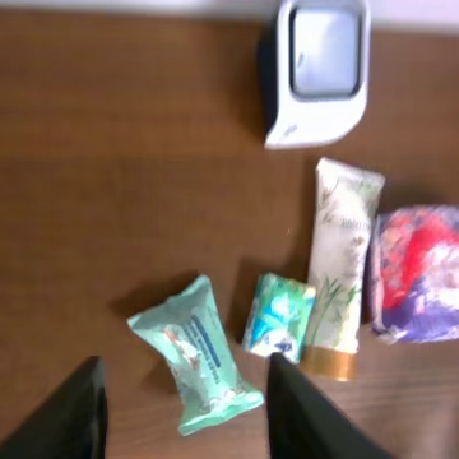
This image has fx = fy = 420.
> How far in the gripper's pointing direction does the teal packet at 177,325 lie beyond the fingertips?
21.7 cm
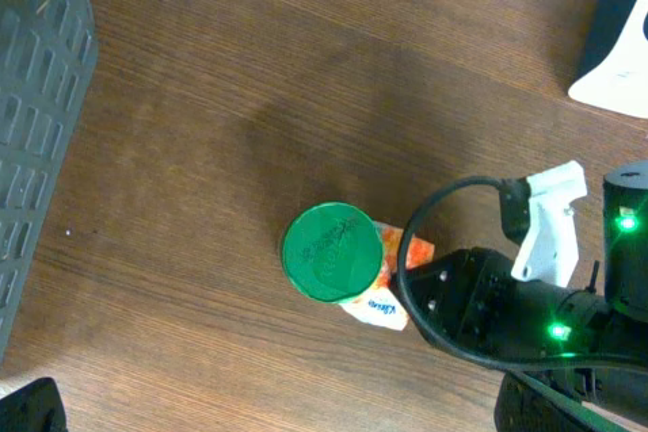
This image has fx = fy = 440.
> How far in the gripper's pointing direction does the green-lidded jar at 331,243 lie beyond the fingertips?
18.6 cm
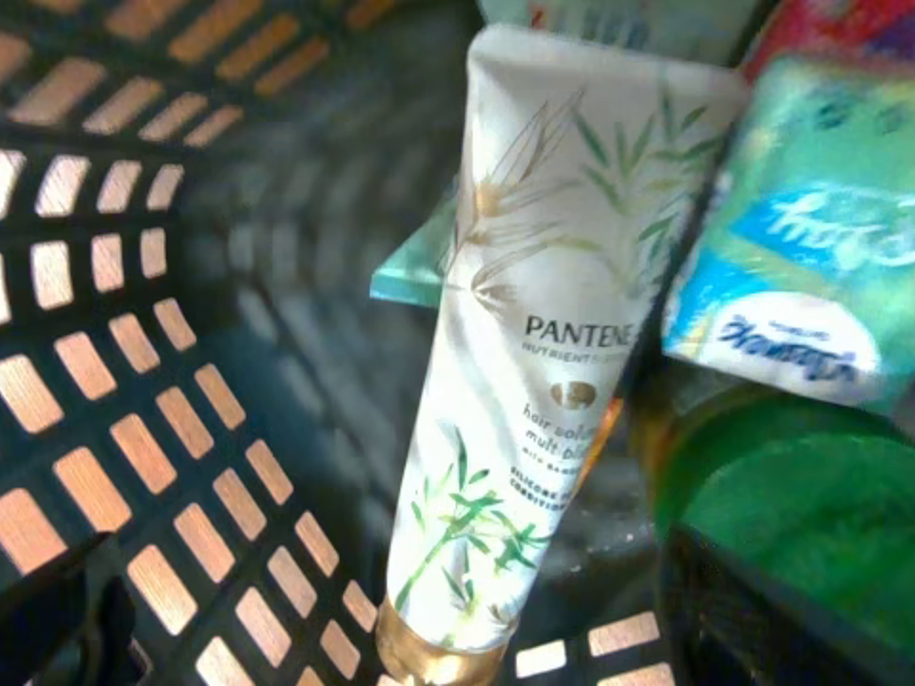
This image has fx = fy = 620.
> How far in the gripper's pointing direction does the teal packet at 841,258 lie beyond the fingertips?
5.5 cm
